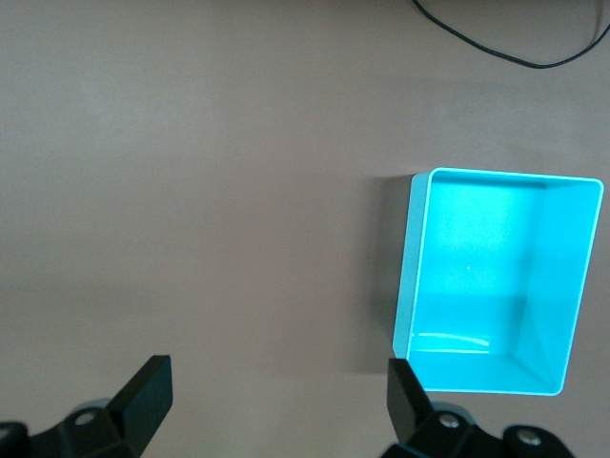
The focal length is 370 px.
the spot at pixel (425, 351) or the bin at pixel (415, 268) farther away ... spot at pixel (425, 351)
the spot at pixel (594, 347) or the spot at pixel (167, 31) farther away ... spot at pixel (594, 347)
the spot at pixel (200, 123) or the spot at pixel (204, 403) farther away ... spot at pixel (204, 403)
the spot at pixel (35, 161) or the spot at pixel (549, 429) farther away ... spot at pixel (549, 429)
